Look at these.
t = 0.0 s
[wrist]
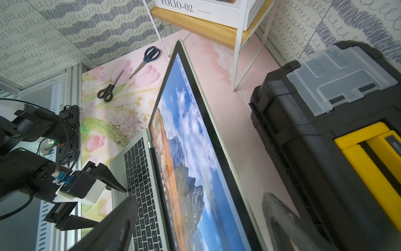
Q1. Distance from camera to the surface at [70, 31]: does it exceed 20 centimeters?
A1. yes

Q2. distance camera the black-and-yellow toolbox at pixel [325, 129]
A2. 20.0 centimeters

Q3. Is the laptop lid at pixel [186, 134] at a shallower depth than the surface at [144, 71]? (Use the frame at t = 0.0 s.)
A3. yes

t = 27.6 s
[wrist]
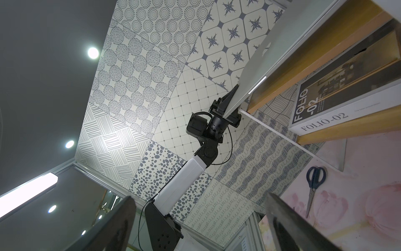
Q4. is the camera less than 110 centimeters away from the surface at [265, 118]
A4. yes

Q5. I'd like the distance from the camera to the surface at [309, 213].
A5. 44.3 centimeters

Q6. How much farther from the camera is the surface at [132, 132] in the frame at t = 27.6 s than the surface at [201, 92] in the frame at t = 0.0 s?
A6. 52.9 centimeters

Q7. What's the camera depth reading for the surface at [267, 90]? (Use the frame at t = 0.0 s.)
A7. 25.2 centimeters

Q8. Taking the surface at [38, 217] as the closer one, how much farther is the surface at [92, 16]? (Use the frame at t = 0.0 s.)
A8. 9.5 centimeters

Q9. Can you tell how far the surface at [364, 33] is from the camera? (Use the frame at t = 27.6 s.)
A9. 15.3 centimeters

